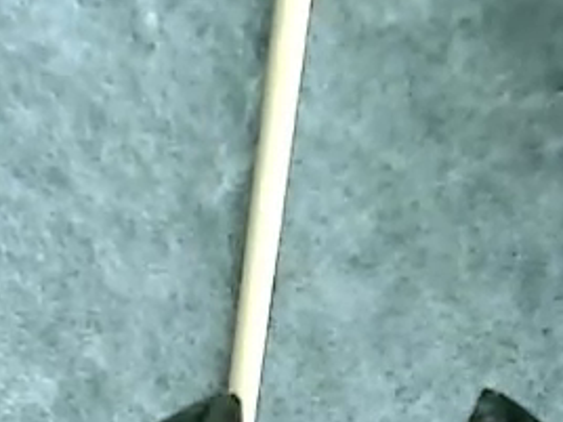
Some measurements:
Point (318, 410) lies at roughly 17.3 cm from the camera.
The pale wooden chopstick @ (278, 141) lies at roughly 15.8 cm from the camera.
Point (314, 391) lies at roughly 17.2 cm from the camera.
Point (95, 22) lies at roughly 15.5 cm from the camera.
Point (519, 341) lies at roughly 17.0 cm from the camera.
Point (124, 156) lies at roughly 16.1 cm from the camera.
